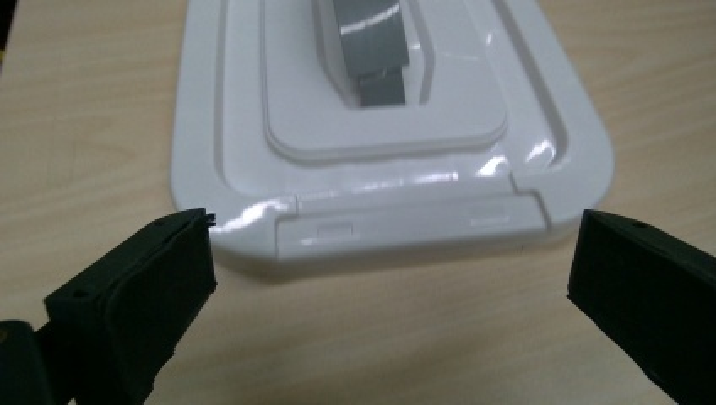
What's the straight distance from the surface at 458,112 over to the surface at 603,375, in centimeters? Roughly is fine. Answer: About 10 centimeters.
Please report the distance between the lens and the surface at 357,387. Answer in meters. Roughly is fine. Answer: About 0.11 meters.
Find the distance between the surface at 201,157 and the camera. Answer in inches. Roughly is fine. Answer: About 5 inches.
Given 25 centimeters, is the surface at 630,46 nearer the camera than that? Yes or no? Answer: Yes.
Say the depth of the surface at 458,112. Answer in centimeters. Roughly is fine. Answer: About 15 centimeters.
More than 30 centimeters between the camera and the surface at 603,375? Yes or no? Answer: No.
